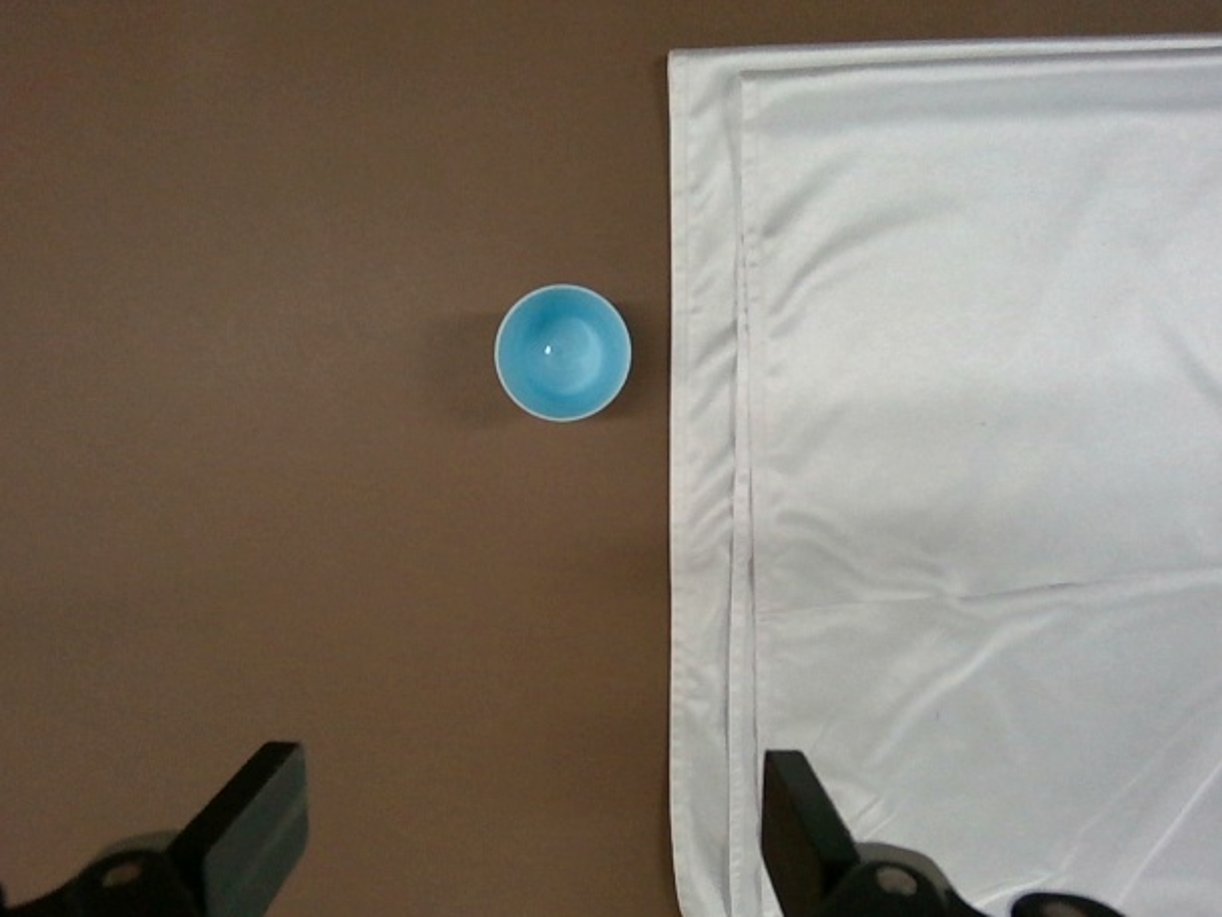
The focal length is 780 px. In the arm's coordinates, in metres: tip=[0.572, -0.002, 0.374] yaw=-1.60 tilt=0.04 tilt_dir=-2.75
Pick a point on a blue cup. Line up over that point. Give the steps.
Blue cup: pixel (563, 346)
Where the gripper would land: (562, 515)
Gap right in the image ≈ 0.004 m
Gap up in the image ≈ 0.114 m
Image right, in the arm's axes = (cos(yaw), sin(yaw)) = (cos(-1.60), sin(-1.60)) = (-0.029, -1.000)
Image up, in the arm's axes = (-sin(yaw), cos(yaw)) = (1.000, -0.029)
Move = gap right × image right + gap up × image up = 0.004 × (-0.029, -1.000) + 0.114 × (1.000, -0.029) = (0.114, -0.007) m
Target = tip + move = (0.572, -0.002) + (0.114, -0.007) = (0.686, -0.009) m
Distance to move = √(0.114² + (-0.007)²) = 0.114 m
Already lined up (within 0.02 m)? 0.114 ≥ 0.02, so no
